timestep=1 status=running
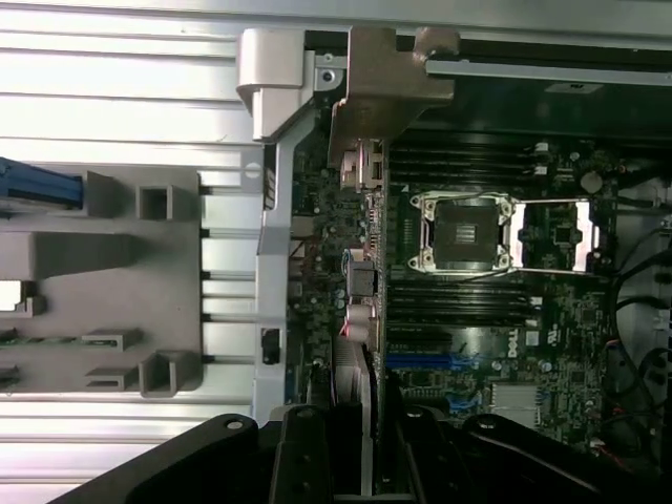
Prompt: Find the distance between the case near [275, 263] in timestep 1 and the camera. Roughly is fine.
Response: 22 centimeters

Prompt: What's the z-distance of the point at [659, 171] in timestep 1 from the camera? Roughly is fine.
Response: 39 centimeters

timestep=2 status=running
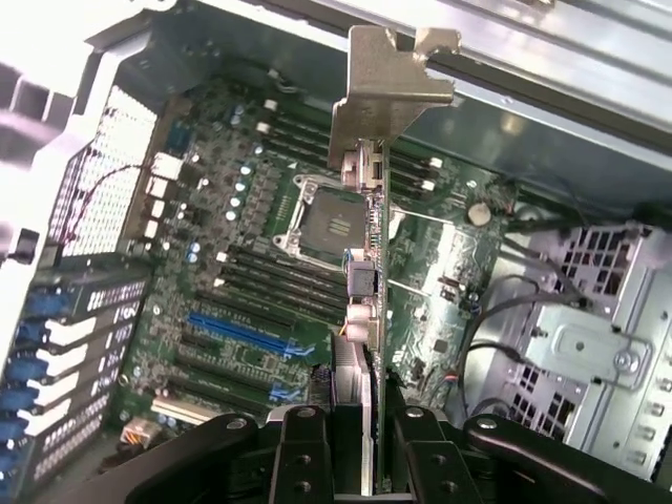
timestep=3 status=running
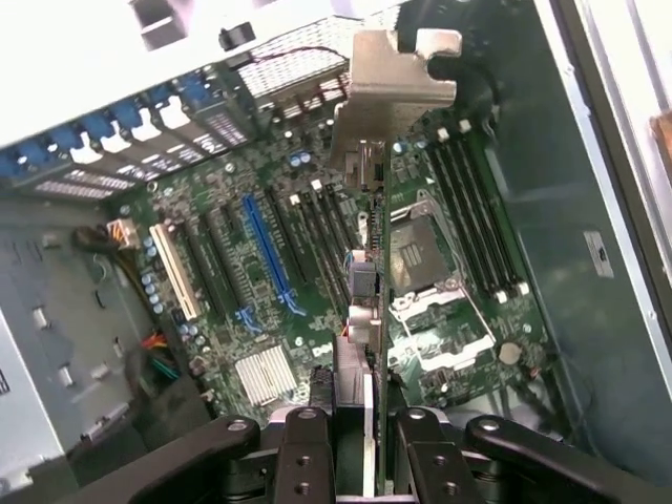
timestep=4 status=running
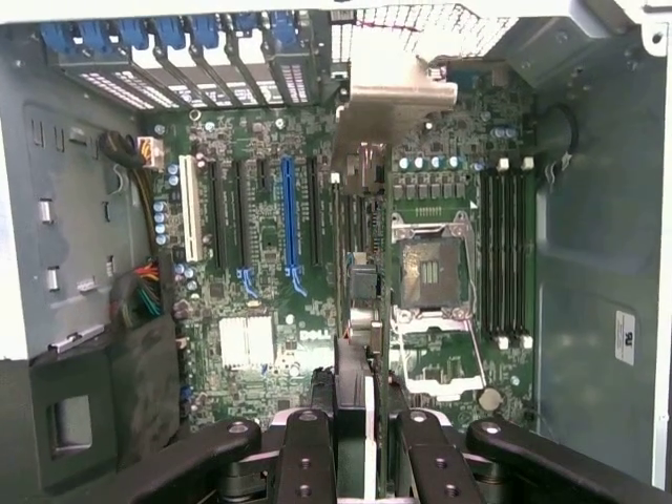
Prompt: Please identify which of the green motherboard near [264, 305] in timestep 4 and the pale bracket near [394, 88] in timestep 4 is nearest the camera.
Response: the pale bracket

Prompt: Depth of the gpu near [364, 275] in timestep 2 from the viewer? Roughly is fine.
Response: 14 centimeters

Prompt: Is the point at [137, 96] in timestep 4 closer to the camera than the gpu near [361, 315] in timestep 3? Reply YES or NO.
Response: NO

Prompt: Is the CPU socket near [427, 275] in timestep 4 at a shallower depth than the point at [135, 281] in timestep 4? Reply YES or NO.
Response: NO

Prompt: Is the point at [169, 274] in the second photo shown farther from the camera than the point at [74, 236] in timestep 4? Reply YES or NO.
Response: YES

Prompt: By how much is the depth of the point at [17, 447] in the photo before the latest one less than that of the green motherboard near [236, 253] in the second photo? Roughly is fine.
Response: 13 centimeters

